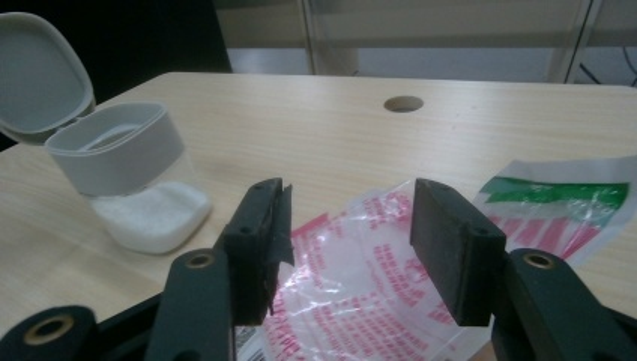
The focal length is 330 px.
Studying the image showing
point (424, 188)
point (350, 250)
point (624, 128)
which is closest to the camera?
point (424, 188)

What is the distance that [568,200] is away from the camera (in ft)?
0.487

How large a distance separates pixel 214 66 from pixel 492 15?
3.955 feet

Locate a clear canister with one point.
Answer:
(134, 181)

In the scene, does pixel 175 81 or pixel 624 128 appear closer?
pixel 624 128

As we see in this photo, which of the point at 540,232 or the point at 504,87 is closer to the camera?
the point at 540,232

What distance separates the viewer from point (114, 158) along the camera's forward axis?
0.705ft

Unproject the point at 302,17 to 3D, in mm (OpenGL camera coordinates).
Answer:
(-80, 858, -1715)

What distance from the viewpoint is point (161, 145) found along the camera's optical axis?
238 mm

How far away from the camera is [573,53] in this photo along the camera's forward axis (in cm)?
134.6

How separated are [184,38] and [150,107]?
111.3 centimetres

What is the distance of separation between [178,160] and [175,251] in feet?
0.257

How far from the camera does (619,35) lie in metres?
1.249

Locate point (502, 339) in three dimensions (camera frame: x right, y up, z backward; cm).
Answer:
(3.8, -3.2, -6.6)

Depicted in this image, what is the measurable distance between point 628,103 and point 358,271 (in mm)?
377

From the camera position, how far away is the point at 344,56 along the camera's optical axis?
7.045 feet

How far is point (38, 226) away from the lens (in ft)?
1.087

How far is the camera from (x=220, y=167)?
0.365 meters
